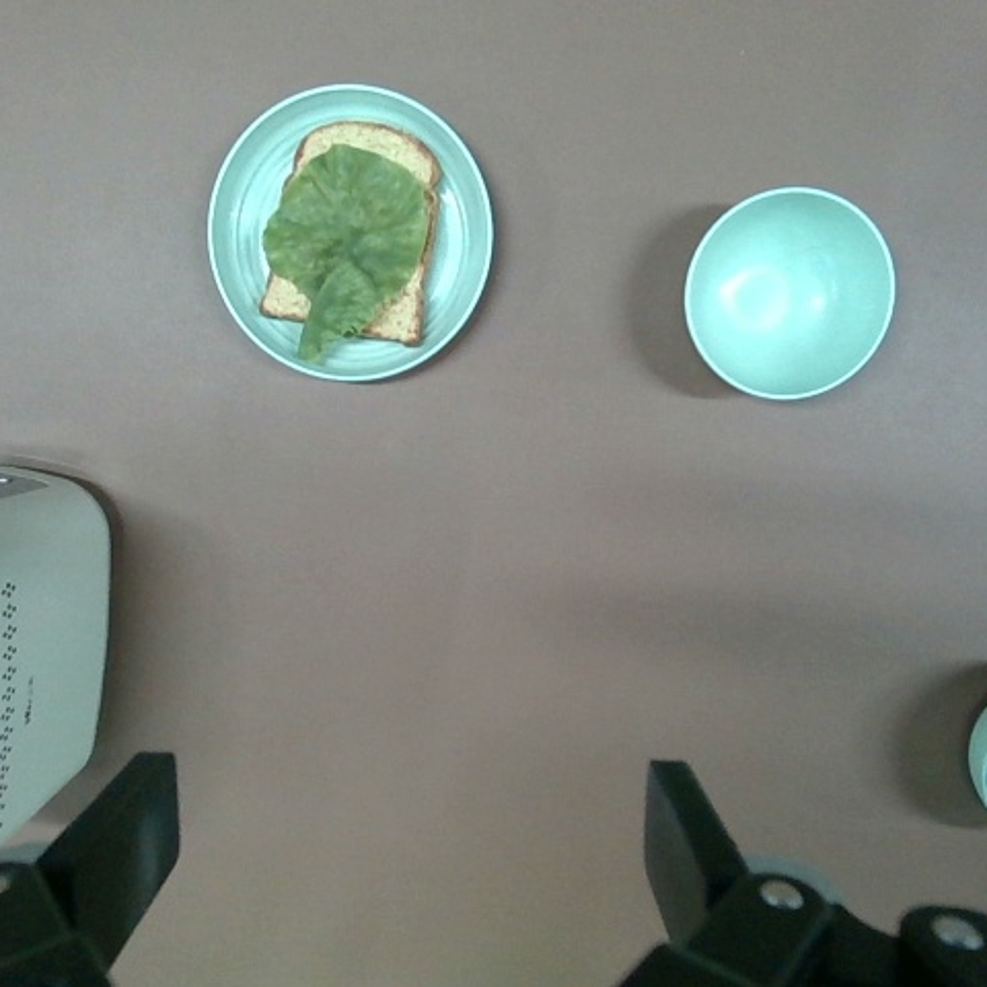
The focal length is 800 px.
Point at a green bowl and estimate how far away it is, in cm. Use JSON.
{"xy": [792, 276], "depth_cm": 55.6}
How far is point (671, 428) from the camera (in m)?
0.59
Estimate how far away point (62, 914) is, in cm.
10.5
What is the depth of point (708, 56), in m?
0.55
